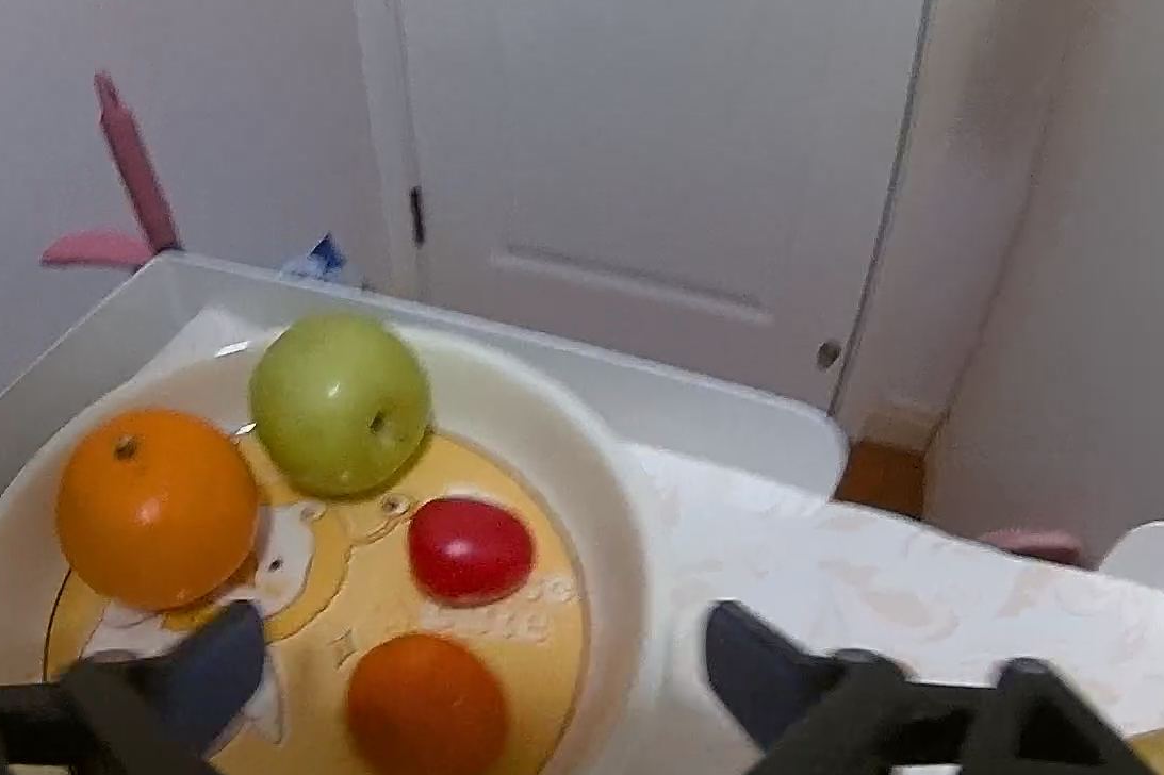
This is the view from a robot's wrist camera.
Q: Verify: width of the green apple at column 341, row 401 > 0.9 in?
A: yep
